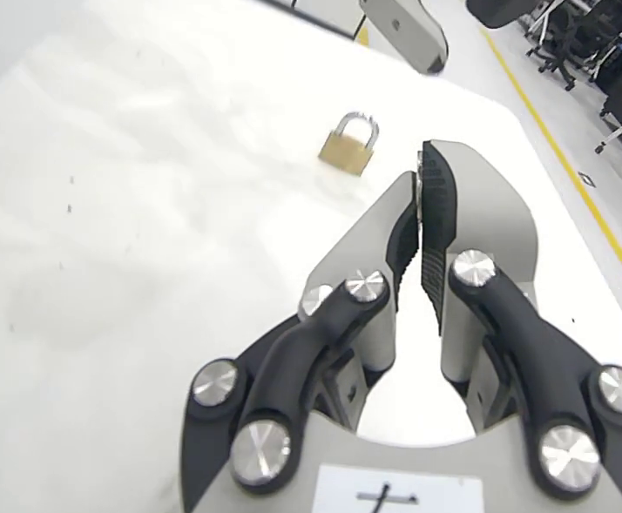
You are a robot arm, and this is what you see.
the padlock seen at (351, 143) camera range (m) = 0.374
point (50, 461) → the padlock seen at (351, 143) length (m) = 0.291
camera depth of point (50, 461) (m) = 0.212
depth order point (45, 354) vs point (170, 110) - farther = point (170, 110)
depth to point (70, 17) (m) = 0.397
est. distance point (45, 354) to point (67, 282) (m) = 0.041
